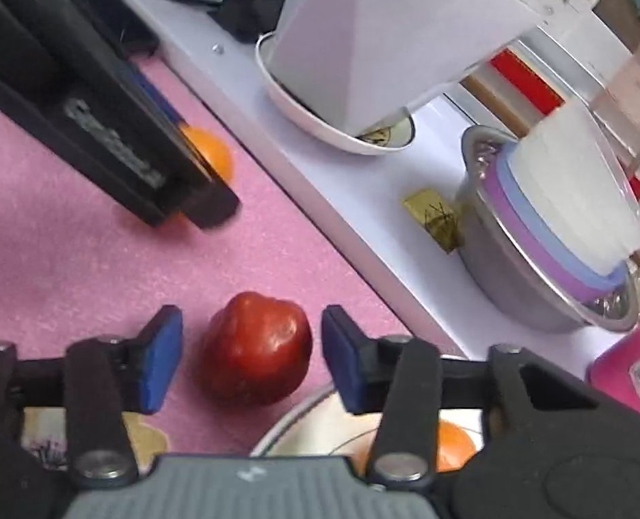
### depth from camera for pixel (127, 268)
The camera is 17.9 centimeters from pixel (127, 268).

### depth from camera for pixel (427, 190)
The camera is 30.2 centimeters from pixel (427, 190).

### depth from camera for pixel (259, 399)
The camera is 15.6 centimeters from pixel (259, 399).

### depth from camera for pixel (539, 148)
The camera is 23.8 centimeters from pixel (539, 148).

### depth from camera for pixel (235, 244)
The camera is 21.6 centimeters from pixel (235, 244).

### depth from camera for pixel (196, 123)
The camera is 25.2 centimeters from pixel (196, 123).

